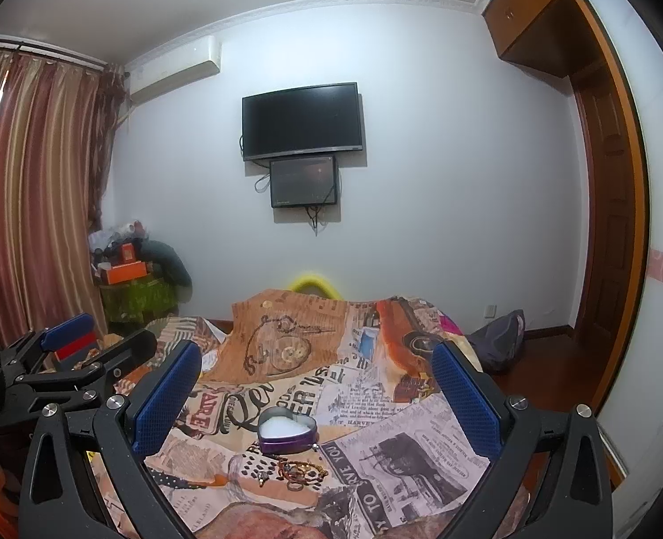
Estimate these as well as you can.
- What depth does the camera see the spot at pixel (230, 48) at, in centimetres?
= 141.4
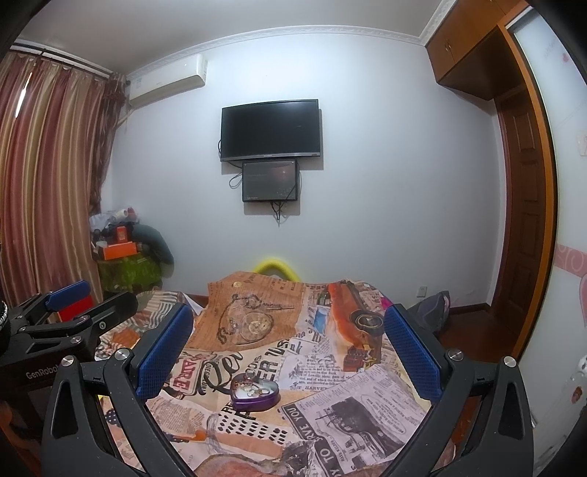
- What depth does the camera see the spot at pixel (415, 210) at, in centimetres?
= 150.3
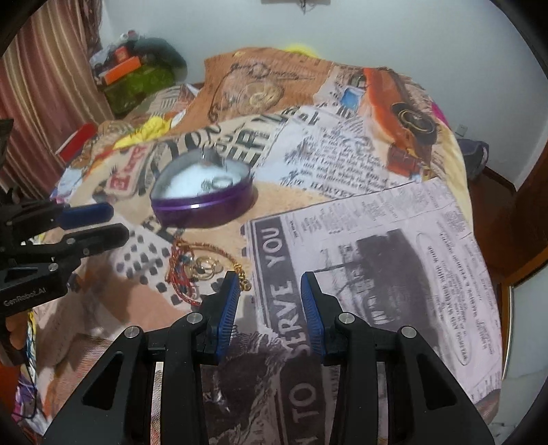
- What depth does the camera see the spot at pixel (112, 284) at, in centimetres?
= 14.4
